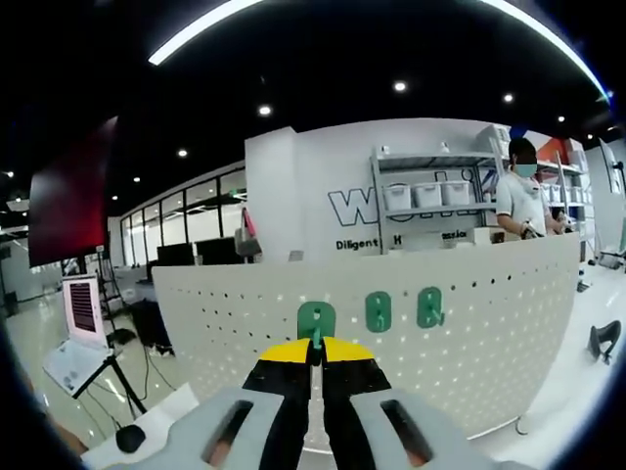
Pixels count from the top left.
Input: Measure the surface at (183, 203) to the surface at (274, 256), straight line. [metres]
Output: 2.95 m.
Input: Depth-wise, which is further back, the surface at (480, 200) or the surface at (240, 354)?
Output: The surface at (480, 200).
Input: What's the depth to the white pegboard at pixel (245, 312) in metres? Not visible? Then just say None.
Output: 0.23 m.
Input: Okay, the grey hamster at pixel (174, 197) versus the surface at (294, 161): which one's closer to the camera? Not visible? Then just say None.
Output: None
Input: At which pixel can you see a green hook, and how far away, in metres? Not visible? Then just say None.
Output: (316, 321), 0.13 m
